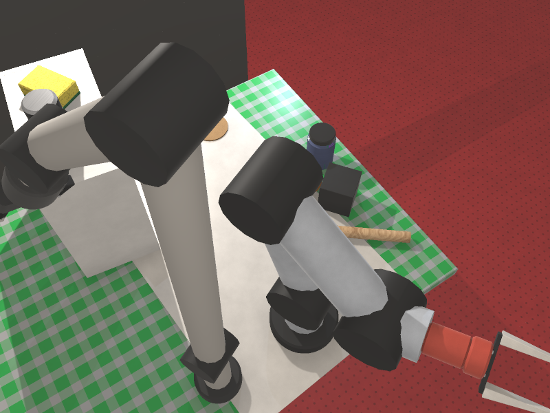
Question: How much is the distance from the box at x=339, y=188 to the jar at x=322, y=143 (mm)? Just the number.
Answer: 116

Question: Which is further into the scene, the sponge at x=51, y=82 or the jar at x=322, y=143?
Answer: jar

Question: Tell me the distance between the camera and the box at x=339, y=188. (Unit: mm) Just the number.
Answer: 1143

